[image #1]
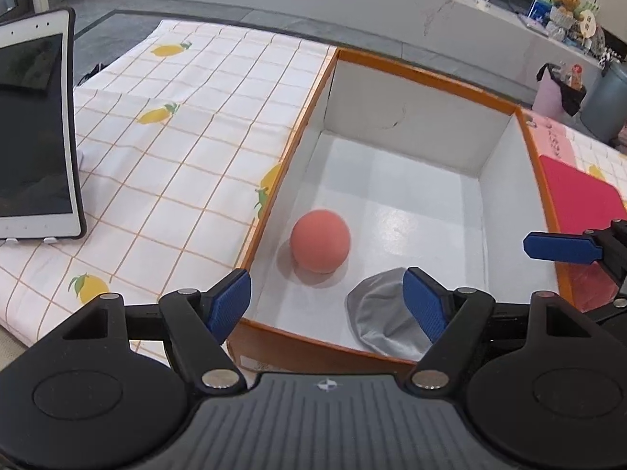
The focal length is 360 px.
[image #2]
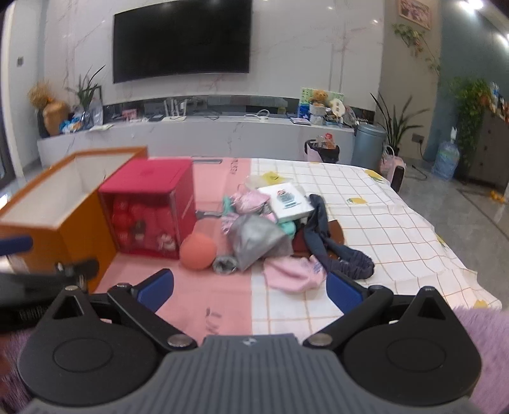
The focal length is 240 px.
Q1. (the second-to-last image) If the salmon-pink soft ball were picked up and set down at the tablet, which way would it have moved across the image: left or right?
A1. left

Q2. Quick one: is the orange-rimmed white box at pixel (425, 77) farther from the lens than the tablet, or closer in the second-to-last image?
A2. farther

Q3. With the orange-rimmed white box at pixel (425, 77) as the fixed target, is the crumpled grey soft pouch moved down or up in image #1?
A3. up

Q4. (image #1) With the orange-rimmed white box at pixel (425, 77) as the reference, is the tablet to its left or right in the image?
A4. left

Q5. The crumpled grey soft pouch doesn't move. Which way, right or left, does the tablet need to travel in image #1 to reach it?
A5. right

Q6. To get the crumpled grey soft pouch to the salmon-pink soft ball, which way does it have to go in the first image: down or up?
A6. up

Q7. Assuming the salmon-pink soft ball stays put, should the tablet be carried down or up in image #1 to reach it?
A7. down

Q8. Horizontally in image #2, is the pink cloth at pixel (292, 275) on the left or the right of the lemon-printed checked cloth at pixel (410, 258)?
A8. left

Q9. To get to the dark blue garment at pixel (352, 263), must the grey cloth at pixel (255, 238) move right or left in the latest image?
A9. right

